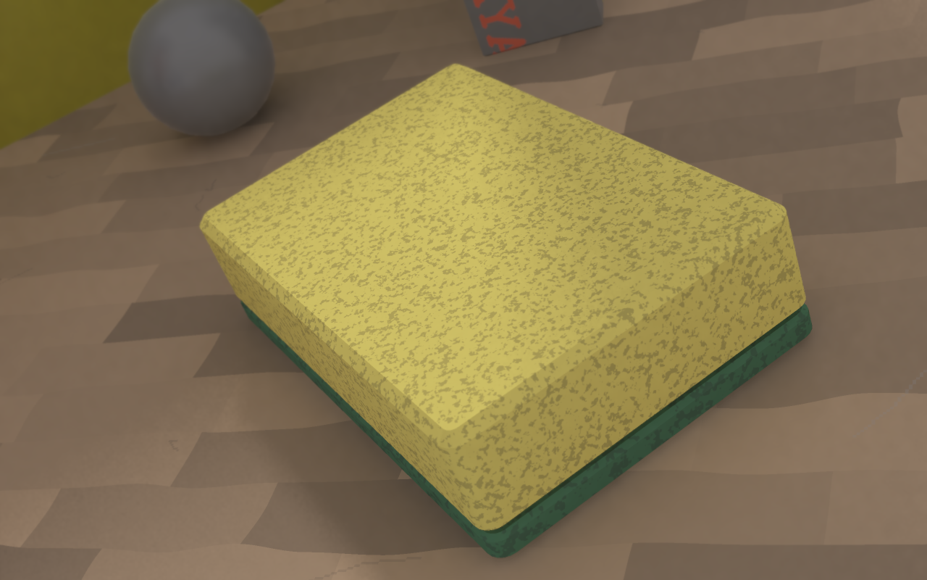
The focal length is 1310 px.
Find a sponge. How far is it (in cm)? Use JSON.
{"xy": [510, 293], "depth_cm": 23.2}
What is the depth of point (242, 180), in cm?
36.9
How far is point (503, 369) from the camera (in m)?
0.22
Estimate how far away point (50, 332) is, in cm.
33.6
